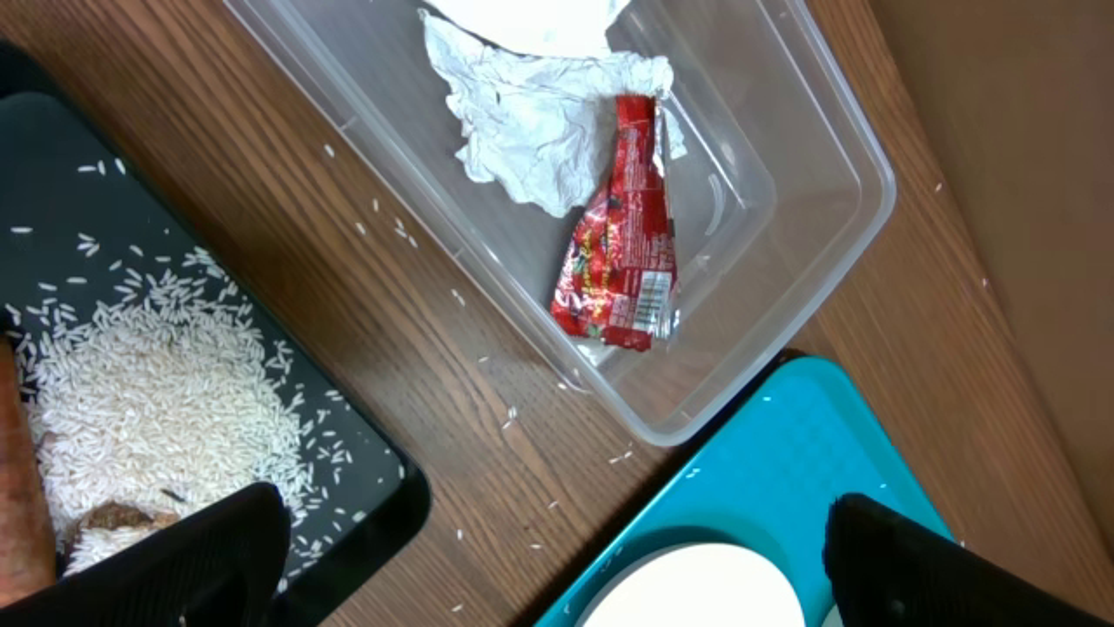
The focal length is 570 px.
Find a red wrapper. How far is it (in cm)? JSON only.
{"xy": [617, 281], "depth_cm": 31.4}
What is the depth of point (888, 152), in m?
0.41
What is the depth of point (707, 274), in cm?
35.9
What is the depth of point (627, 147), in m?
0.29
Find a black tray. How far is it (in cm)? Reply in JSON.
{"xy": [63, 201], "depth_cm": 24.4}
